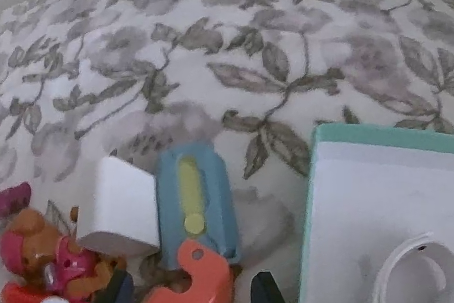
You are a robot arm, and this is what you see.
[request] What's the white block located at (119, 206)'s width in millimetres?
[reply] 41 millimeters
